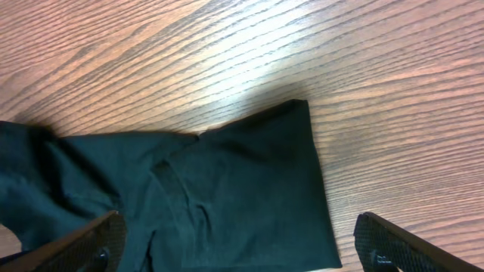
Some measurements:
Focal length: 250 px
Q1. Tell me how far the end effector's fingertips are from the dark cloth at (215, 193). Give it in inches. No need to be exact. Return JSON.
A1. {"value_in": 7}

